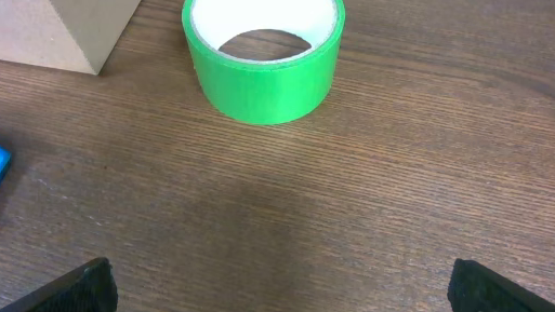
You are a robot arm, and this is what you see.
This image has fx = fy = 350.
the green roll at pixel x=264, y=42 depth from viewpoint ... 24.7 centimetres.
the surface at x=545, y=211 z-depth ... 19.0 centimetres.
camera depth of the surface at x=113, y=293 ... 9.6 centimetres.
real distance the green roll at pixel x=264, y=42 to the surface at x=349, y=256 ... 15.5 centimetres.
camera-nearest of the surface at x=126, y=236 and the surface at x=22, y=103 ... The surface at x=126, y=236.
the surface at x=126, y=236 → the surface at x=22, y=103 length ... 11.8 centimetres.
